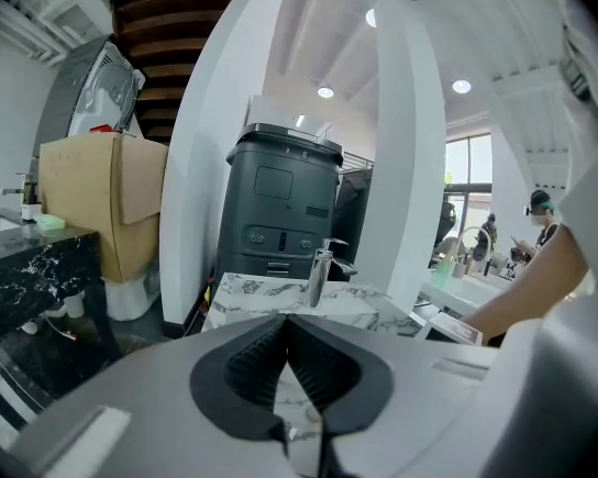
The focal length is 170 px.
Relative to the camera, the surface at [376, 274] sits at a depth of 62.3 cm.
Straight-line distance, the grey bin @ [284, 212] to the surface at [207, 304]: 63.1 cm.
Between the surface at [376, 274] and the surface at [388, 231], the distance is 17.4 cm.
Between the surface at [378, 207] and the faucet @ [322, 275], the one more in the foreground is the faucet @ [322, 275].
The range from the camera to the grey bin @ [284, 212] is 71.5 cm.
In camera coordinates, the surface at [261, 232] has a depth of 70.3 cm.
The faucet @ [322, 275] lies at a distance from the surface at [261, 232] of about 40.6 cm.
